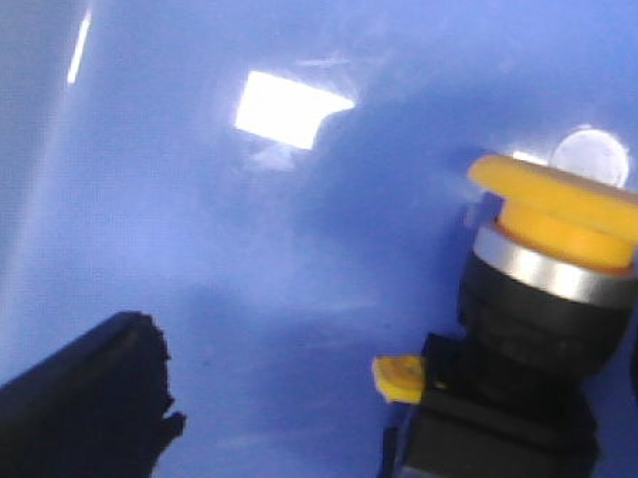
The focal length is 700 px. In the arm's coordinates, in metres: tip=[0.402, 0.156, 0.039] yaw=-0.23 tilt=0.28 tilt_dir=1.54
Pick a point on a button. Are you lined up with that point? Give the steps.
Button: at (540, 311)
Going straight down, the gripper lands at: (398, 379)
Offset right in the picture: about 0.023 m
Offset up in the picture: about 0.015 m
Picture right, in the arm's axes = (cos(yaw), sin(yaw)) = (cos(-0.23), sin(-0.23)) = (0.974, -0.228)
Picture up, in the arm's axes = (-sin(yaw), cos(yaw)) = (0.228, 0.974)
Move = offset right * picture right + offset up * picture up = 0.023 * (0.974, -0.228) + 0.015 * (0.228, 0.974) = (0.026, 0.009) m
Target = tip + move = (0.402, 0.156) + (0.026, 0.009) = (0.428, 0.165) m
Distance to move = sqrt(0.026^2 + 0.009^2) = 0.028 m
Lined up (within 0.02 m)? 0.028 >= 0.02, so no
